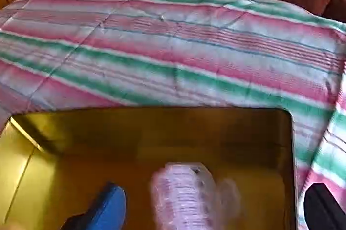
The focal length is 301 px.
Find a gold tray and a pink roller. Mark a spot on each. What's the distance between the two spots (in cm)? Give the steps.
Gold tray: at (289, 155), depth ≈ 18.5 cm
Pink roller: at (189, 213), depth ≈ 18.9 cm
Gap across the image ≈ 7.6 cm
Depth gap = 18.9 − 18.5 = 0.4 cm
Distance = √(gap across the image² + depth gap²) = √(7.6² + 0.4²) = 7.6 cm
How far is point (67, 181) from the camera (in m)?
0.257
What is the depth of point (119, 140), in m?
0.265
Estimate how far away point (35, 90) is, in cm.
36.0
